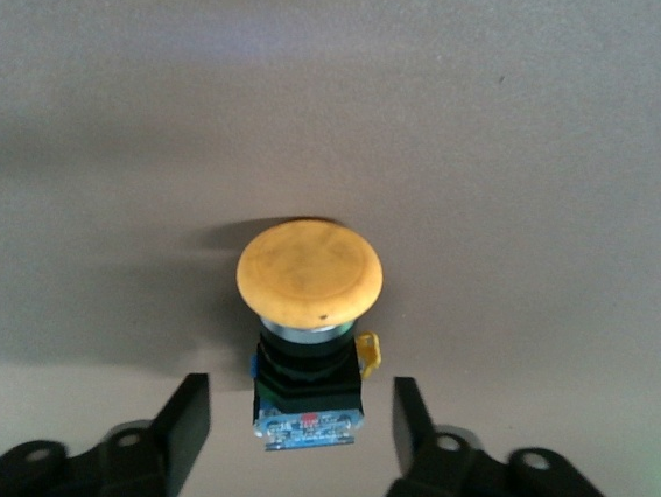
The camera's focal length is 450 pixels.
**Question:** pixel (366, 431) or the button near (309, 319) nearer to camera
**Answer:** the button near (309, 319)

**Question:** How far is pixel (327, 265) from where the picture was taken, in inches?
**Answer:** around 4.7 in

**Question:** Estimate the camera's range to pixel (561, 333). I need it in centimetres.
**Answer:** around 17.8 cm

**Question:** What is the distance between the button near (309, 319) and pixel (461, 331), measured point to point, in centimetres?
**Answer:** around 8.2 cm

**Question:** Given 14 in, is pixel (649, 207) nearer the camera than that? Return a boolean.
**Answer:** true

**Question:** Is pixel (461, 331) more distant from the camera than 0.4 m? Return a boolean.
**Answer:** false

